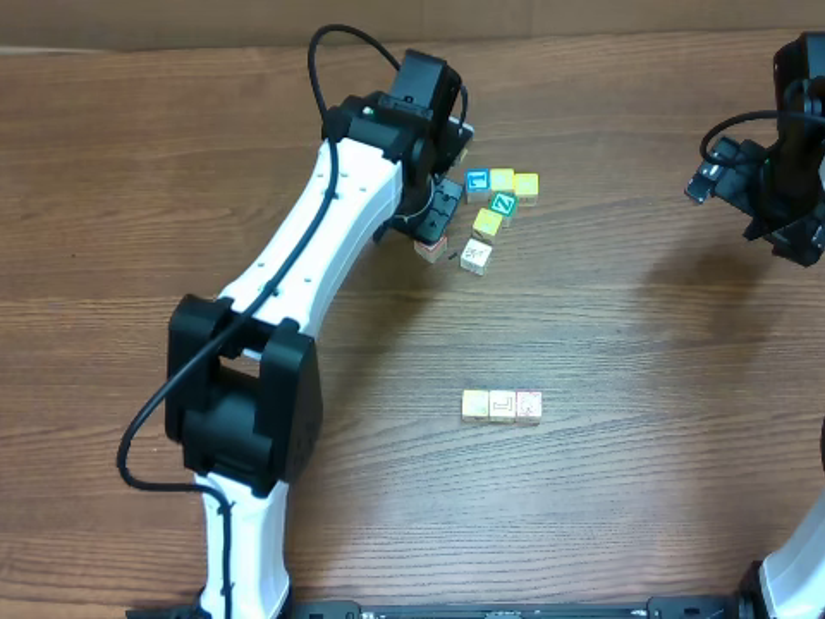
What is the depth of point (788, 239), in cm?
74.2
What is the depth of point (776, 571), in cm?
66.0
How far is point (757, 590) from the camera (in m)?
0.691
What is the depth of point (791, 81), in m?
0.665
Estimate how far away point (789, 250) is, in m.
0.753
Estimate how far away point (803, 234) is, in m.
0.737
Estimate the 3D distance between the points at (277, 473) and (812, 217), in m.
0.546
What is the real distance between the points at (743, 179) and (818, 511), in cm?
31.7
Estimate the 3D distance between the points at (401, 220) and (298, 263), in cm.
27.7
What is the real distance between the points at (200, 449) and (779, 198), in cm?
53.1
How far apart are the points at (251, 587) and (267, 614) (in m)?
0.051
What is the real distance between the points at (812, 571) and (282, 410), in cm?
42.3
